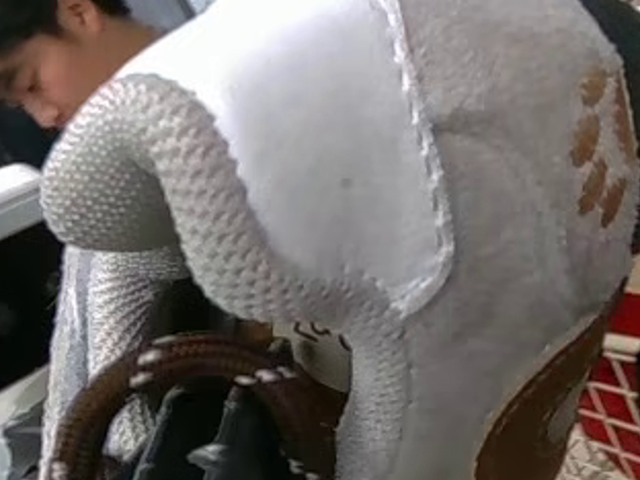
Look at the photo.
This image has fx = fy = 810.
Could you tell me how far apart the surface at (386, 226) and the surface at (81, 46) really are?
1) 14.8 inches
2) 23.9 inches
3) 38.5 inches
3) 38.5 inches
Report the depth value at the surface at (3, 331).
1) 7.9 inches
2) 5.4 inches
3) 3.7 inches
1) 7.9 inches
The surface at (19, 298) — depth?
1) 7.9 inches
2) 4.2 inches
1) 7.9 inches
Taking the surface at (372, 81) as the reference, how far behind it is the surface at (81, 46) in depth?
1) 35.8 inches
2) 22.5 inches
1) 35.8 inches
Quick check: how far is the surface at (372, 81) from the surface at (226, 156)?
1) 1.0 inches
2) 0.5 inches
2) 0.5 inches
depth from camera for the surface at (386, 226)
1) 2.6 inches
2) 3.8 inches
1) 2.6 inches
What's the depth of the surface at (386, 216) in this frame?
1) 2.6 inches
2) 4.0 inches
1) 2.6 inches
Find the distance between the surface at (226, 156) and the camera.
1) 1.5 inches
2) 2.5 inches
2) 2.5 inches
